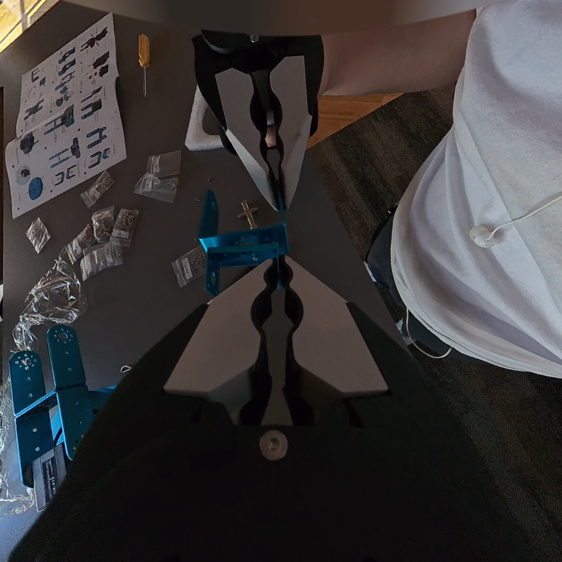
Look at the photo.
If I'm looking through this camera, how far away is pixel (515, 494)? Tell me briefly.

Roughly 96.1 centimeters.

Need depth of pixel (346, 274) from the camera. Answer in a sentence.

Its depth is about 26.1 centimeters.

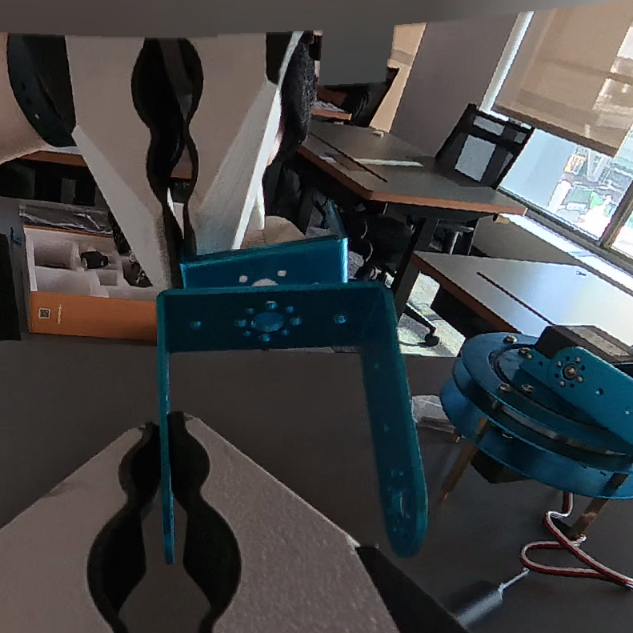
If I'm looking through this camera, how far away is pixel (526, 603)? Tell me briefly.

Roughly 32.8 centimeters.

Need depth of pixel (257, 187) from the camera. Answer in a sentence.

Its depth is about 20.4 centimeters.

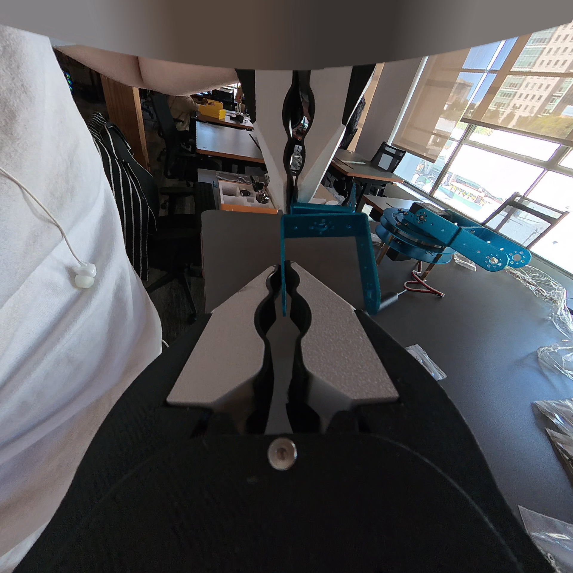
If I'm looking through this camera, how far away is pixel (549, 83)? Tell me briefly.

Roughly 264.9 centimeters.

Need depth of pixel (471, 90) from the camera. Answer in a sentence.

Its depth is about 330.4 centimeters.

